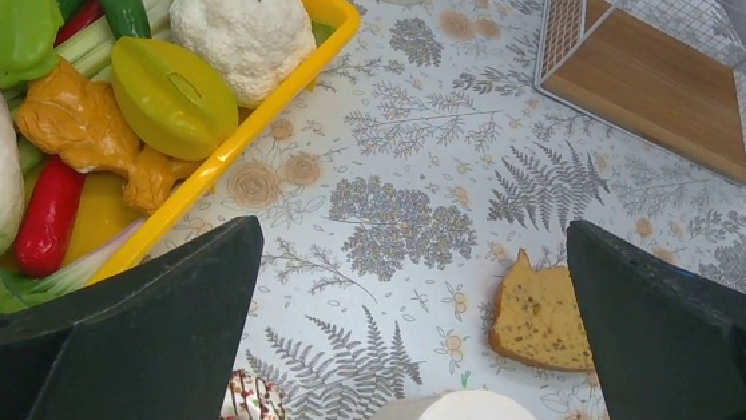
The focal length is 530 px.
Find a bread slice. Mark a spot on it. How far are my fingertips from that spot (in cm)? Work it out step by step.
Where the fingertips would meet: at (412, 231), depth ≈ 14.9 cm
Bread slice: at (539, 331), depth ≈ 41.4 cm
Forward = object depth − fingertip depth = 41.4 − 14.9 = 26.5 cm
Right of the fingertips ≈ 9.8 cm
Down from the fingertips ≈ 11.1 cm
Straight-line distance = √(forward² + right² + down²) = √(26.5² + 9.8² + 11.1²) = 30.4 cm
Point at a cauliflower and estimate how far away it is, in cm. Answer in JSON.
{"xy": [242, 19], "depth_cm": 36.6}
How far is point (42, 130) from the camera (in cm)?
31.4
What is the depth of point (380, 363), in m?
0.38
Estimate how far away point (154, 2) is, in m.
0.39
